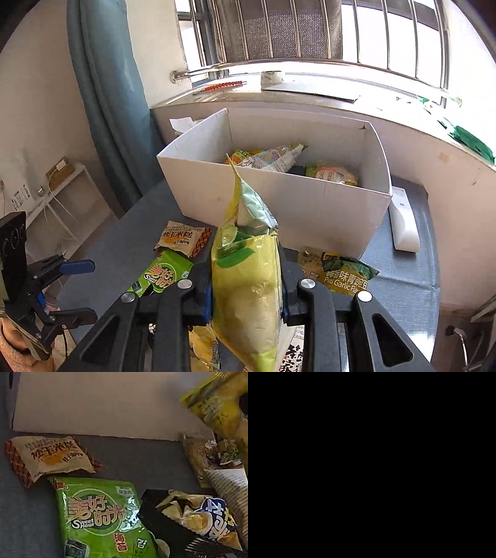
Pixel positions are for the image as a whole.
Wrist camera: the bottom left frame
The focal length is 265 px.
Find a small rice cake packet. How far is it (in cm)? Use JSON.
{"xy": [50, 457], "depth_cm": 22.1}
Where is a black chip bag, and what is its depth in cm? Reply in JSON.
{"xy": [180, 525], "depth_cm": 16.0}
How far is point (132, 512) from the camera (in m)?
0.21
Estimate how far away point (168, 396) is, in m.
0.28
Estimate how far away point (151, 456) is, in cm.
30.2
